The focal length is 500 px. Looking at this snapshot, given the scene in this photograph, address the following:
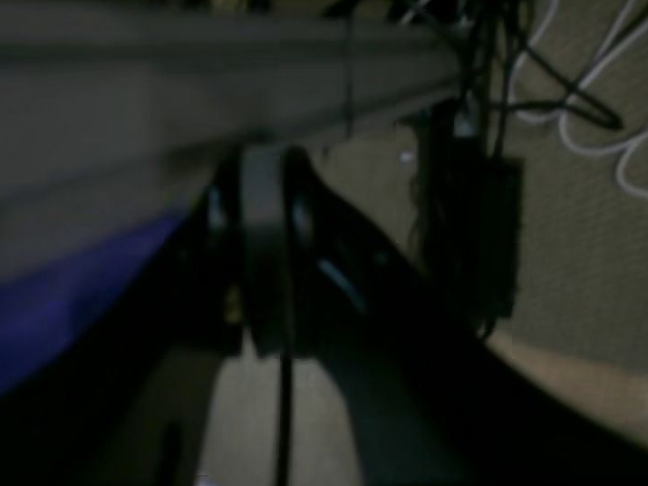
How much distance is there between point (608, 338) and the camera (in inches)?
10.99

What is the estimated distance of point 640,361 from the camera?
0.277 m

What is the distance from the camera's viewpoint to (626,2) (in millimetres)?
223

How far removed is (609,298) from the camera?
27.2cm

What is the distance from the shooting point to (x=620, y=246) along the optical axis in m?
0.261
